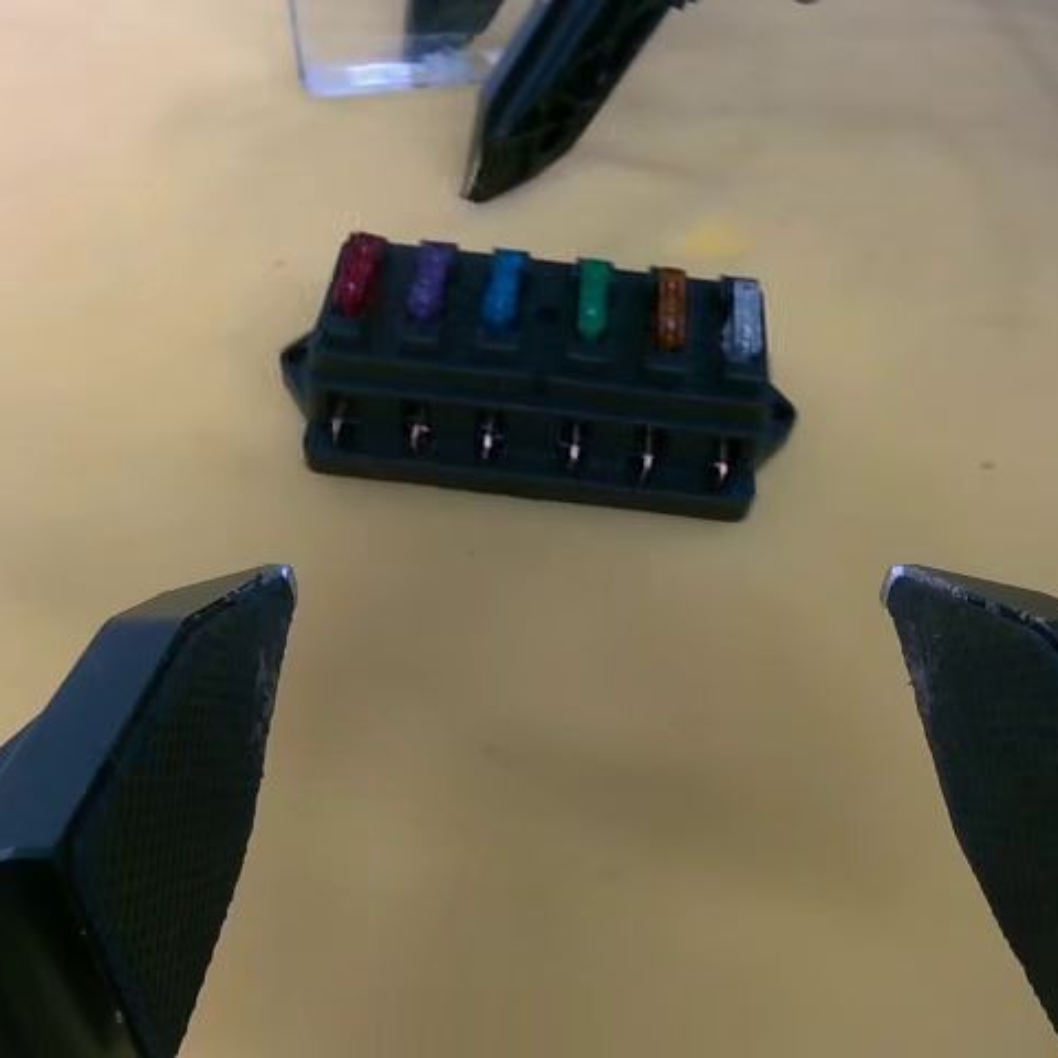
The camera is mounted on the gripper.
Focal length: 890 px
### Copying the photo's arrangement of the red fuse seen at (364, 247) and the green fuse seen at (594, 274) onto a shelf, which side would the green fuse seen at (594, 274) occupy, left or right?
1. right
2. left
1.

### Is pulling the red fuse seen at (364, 247) to the left in the photo a way to move it away from the green fuse seen at (594, 274)?
1. no
2. yes
2.

